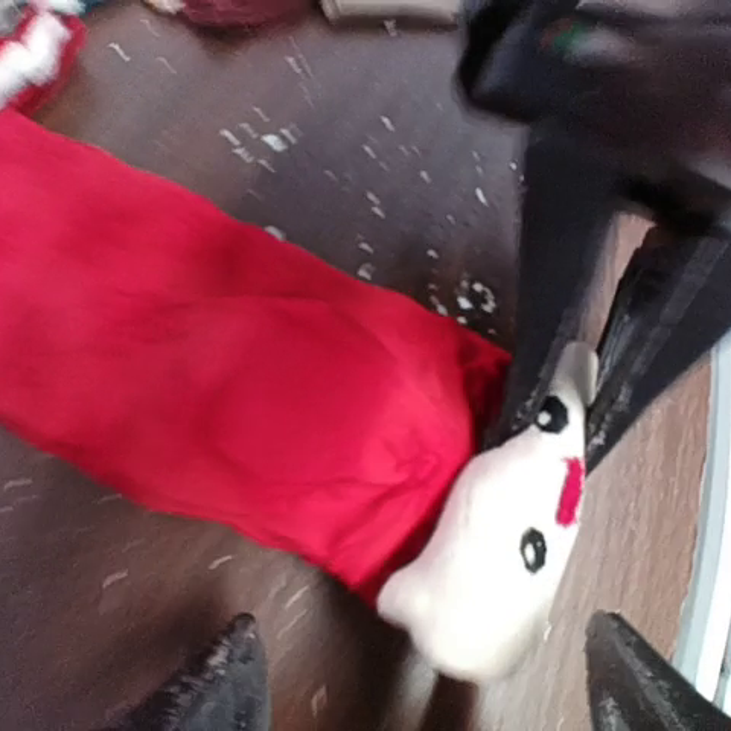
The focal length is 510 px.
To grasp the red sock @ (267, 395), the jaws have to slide left.
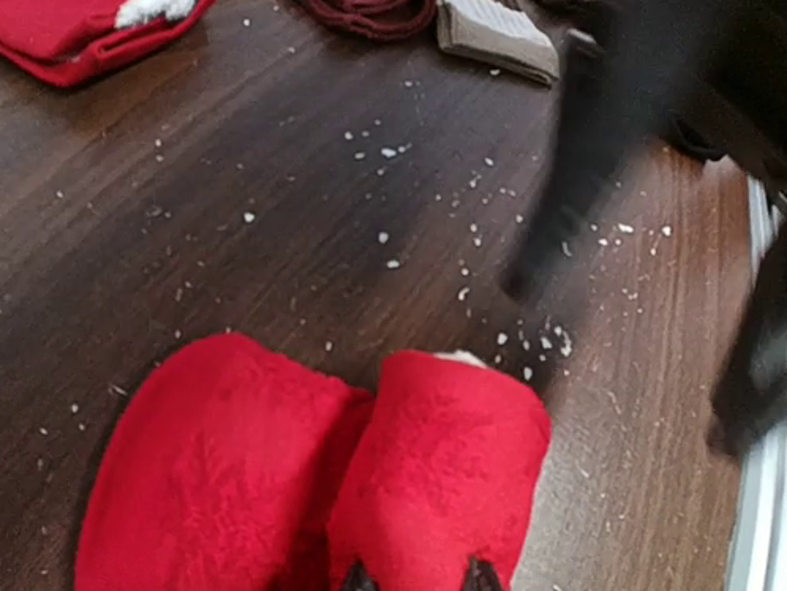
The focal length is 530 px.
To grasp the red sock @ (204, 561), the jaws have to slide left.
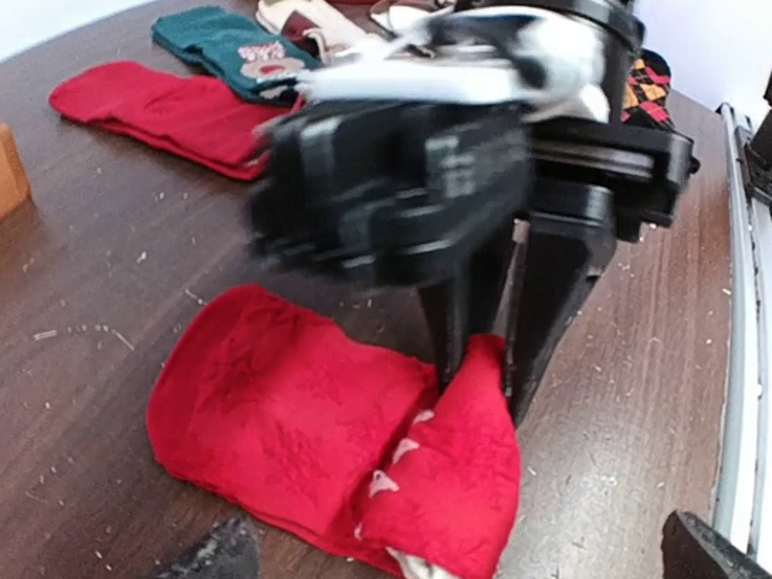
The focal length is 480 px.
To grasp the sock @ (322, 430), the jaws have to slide left.
